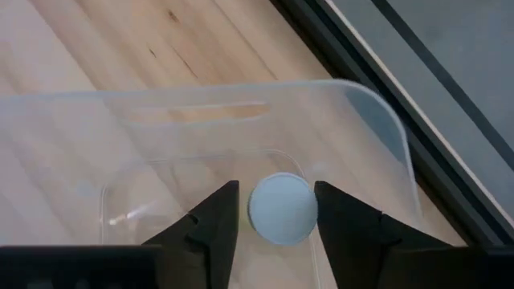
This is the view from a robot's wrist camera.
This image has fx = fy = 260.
Q1. Tell the distance of the fingers tips to the white cap. (Unit: m)
A1. 0.013

